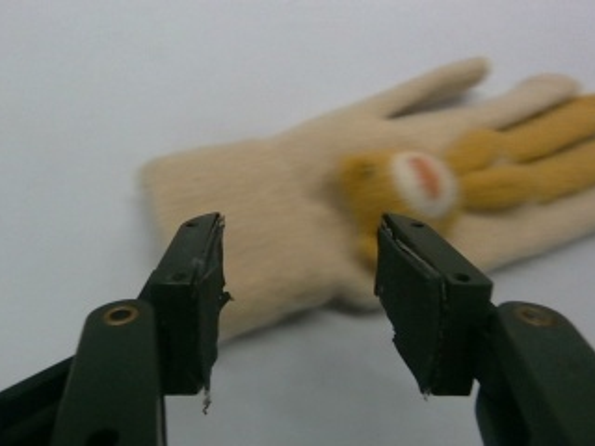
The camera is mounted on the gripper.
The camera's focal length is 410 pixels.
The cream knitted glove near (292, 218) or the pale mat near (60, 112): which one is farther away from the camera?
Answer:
the pale mat
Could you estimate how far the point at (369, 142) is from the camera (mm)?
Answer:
about 161 mm
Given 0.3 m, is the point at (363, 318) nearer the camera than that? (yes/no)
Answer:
yes
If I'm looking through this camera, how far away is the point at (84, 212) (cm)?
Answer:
about 16.0 cm
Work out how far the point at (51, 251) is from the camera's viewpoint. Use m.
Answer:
about 0.150 m
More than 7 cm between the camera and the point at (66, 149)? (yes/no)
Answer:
yes
